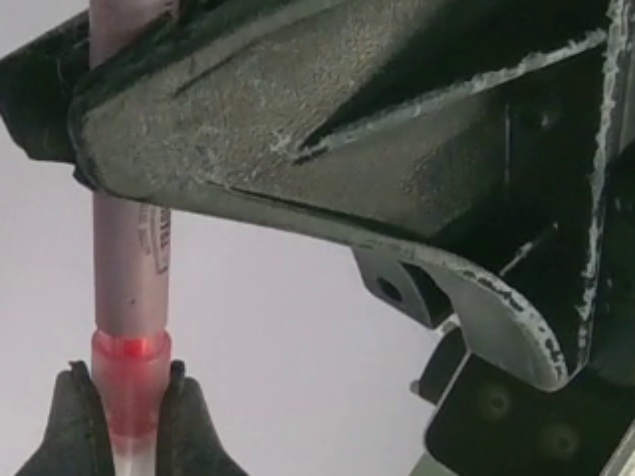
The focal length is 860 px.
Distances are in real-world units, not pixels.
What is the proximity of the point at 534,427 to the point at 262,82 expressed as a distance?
0.133 meters

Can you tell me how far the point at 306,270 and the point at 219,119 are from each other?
2.975ft

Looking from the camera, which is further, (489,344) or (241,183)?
(489,344)

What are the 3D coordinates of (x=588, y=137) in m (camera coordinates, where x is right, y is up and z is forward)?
(0.042, 0.016, 0.149)

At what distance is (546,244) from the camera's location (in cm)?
16.4

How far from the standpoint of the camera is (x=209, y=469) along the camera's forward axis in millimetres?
95

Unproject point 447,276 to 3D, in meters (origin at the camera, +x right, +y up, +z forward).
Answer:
(0.023, -0.007, 0.164)

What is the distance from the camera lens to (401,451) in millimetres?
1068

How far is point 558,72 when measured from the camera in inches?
5.62

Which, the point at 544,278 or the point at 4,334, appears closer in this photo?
the point at 544,278

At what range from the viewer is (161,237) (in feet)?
0.393

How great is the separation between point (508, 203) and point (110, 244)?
7.6 centimetres

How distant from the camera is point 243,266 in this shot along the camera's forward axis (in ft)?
3.168

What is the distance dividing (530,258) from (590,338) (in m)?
0.027

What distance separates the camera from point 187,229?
0.928m

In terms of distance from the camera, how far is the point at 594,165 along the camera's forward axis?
0.499 ft

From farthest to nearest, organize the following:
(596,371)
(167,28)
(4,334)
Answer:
(4,334)
(596,371)
(167,28)
